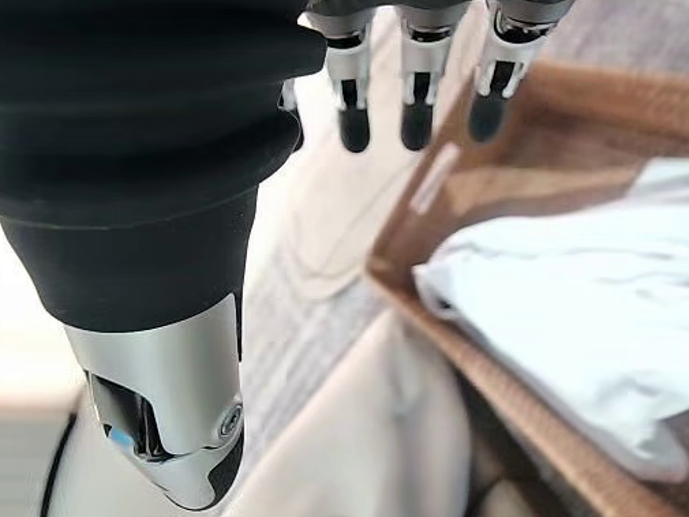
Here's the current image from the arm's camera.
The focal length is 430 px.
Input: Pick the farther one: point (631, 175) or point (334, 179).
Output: point (334, 179)
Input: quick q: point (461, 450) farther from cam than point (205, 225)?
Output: yes
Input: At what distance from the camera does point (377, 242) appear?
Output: around 484 mm
